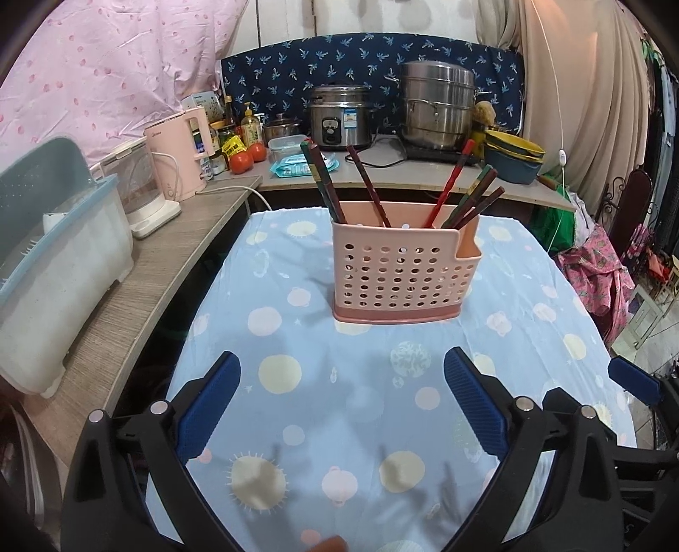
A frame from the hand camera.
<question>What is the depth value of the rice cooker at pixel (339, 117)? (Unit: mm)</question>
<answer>808 mm</answer>
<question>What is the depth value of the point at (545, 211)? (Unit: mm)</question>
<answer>772 mm</answer>
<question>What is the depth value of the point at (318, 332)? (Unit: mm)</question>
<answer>334 mm</answer>
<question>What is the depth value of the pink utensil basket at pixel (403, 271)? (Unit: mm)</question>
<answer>290 mm</answer>
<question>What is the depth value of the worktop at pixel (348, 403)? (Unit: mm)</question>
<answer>264 mm</answer>
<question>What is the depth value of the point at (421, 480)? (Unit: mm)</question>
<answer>192 mm</answer>
